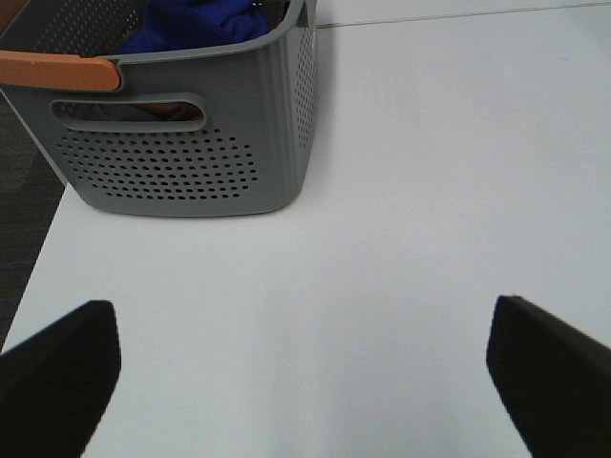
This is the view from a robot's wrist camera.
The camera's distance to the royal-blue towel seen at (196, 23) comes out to 49.0 centimeters.
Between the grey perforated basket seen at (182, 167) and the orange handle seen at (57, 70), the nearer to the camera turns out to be the orange handle.
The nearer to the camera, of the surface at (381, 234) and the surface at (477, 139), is the surface at (381, 234).
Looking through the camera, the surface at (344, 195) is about 48.5 centimeters away.
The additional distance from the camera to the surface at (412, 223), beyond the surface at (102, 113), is 6.2 centimeters.
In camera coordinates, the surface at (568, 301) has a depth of 39.2 centimeters.
